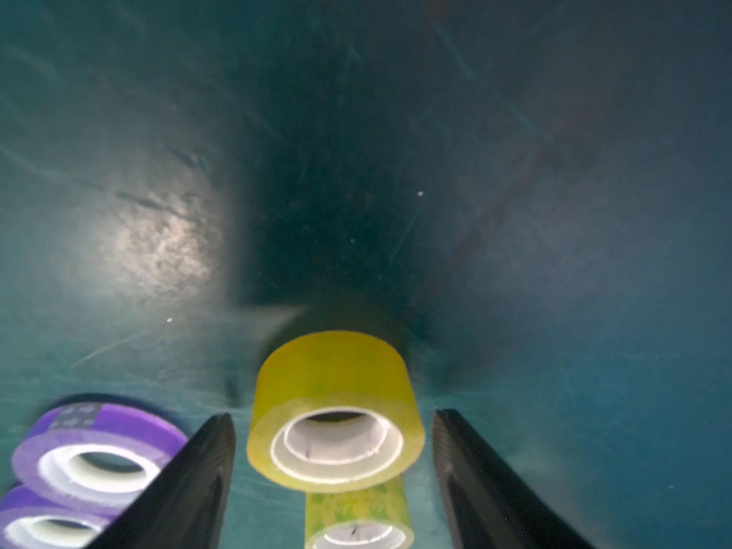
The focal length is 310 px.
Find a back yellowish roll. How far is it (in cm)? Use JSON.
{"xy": [334, 373], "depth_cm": 7.9}
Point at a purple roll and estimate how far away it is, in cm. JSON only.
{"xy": [80, 432], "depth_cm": 9.2}
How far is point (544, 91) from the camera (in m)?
0.060
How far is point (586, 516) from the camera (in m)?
0.160
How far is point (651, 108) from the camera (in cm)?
6.3
